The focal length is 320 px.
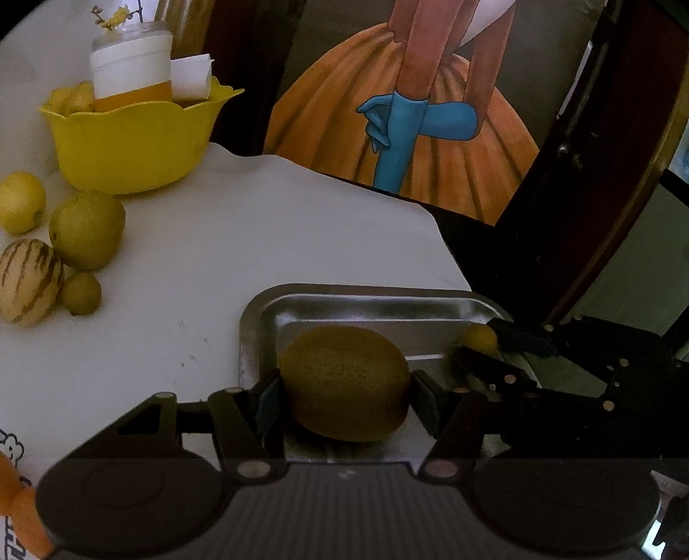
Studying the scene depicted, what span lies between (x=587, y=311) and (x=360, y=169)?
600mm

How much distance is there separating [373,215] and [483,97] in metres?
0.44

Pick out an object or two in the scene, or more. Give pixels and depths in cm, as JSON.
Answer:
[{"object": "yellow bowl", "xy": [129, 142], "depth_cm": 18.5}]

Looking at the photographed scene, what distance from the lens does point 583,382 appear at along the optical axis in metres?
0.55

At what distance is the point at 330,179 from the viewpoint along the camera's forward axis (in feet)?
1.29

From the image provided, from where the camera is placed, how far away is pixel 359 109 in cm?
53.6

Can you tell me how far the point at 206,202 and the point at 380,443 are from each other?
0.825 feet

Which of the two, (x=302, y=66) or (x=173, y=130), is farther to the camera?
(x=302, y=66)

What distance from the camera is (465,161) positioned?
62.5 centimetres

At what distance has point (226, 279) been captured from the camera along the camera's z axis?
0.21 metres

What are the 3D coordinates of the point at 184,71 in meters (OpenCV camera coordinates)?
(-0.162, -0.227, 0.227)

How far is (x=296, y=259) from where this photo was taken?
25.3 centimetres

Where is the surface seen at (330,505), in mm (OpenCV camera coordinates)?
(-3, 38, 49)

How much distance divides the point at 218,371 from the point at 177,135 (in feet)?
0.65

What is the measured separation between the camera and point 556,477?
0.05 meters

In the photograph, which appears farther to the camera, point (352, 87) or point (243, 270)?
point (352, 87)

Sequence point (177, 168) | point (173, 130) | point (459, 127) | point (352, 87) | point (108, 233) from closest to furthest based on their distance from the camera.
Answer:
point (108, 233)
point (173, 130)
point (177, 168)
point (352, 87)
point (459, 127)

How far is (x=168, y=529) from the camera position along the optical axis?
38 mm
